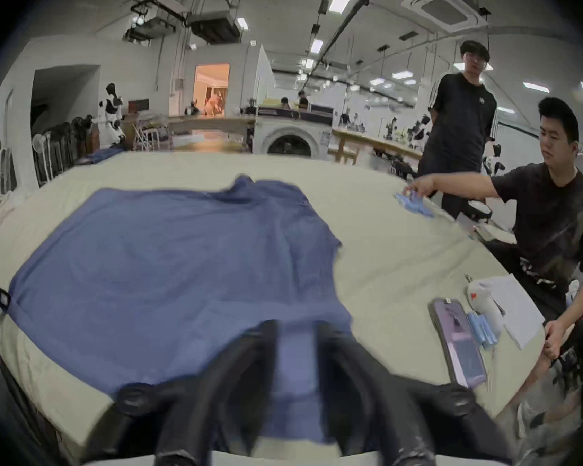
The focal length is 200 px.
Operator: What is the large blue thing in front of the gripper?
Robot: It is a piece of blue fabric, possibly a garment, spread out fairly flat.
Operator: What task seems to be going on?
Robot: A robot or hand-held gripper seems to be handling or folding a piece of blue cloth on a table.
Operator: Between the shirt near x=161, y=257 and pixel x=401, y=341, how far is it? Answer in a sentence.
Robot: The 3D distance between pixel x=401, y=341 and the shirt near x=161, y=257 comes to 36.7 cm.
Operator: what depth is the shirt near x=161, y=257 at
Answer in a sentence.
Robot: From where the picture was taken, the shirt near x=161, y=257 is about 26.4 cm away.
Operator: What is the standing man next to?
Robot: He is next to the seated man in a dark T-shirt, at the edge of the table.
